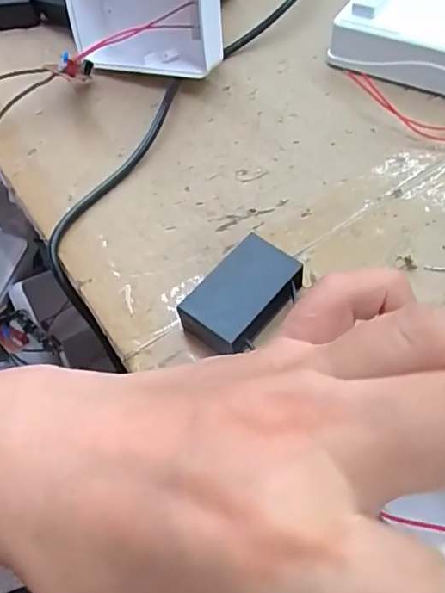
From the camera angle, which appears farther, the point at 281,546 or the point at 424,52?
the point at 424,52

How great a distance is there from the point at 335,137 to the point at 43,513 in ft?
0.78

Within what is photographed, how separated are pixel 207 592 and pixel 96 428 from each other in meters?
0.04

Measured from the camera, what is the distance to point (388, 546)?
100 millimetres

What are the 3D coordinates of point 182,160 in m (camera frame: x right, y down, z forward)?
(-0.021, -0.072, 0.283)

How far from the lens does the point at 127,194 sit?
27.7 centimetres

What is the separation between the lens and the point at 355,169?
10.69 inches

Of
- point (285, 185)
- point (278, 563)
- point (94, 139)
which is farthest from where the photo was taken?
point (94, 139)

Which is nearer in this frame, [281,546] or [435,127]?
[281,546]

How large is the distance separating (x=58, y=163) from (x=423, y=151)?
0.20 metres

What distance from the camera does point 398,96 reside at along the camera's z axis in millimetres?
303

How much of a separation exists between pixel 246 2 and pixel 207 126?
0.464 feet

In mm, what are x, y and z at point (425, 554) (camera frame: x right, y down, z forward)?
(39, 50, 100)

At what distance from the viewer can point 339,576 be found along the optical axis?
9.5 centimetres

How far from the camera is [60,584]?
11.5cm

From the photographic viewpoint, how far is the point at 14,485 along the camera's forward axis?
0.12 m

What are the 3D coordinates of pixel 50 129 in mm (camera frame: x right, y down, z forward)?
(-99, -96, 314)

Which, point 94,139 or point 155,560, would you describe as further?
point 94,139

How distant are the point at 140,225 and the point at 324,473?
0.18 meters

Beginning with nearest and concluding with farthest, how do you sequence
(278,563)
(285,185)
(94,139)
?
(278,563) < (285,185) < (94,139)

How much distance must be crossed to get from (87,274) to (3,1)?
0.24 m

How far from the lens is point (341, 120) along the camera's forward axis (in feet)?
0.96

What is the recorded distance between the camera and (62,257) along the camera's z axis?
10.11 inches
